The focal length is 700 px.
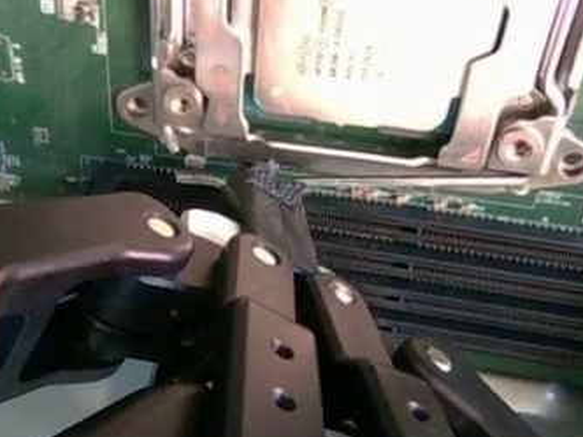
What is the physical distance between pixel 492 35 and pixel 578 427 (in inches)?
4.10

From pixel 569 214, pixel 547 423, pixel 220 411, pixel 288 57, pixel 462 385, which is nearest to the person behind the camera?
pixel 220 411

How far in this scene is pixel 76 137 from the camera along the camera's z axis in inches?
6.49

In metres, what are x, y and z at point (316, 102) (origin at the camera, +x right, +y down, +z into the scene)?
(0.005, -0.023, 0.142)

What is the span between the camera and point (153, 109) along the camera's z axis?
6.14 inches

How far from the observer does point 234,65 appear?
0.463ft

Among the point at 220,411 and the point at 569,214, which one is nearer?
the point at 220,411

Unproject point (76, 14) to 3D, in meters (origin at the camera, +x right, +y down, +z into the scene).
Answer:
(-0.046, -0.044, 0.147)

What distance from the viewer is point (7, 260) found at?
86mm

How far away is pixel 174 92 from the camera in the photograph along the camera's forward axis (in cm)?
14.7

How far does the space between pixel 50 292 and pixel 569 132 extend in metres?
0.108

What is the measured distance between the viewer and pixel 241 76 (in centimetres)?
14.3

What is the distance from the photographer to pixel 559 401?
186mm

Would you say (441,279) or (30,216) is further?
(441,279)

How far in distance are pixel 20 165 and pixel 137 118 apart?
0.125 feet

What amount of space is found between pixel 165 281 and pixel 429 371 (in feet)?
0.149

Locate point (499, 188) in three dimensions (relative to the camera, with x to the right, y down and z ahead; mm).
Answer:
(44, -6, 156)

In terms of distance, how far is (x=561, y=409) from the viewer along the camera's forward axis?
184 millimetres

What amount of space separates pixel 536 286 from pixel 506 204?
0.072 feet

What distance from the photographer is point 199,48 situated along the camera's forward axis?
5.53 inches

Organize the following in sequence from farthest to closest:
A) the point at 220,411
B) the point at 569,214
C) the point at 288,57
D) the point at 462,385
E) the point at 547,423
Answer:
1. the point at 547,423
2. the point at 569,214
3. the point at 288,57
4. the point at 462,385
5. the point at 220,411

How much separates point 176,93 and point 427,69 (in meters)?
0.051

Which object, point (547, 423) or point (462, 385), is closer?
point (462, 385)
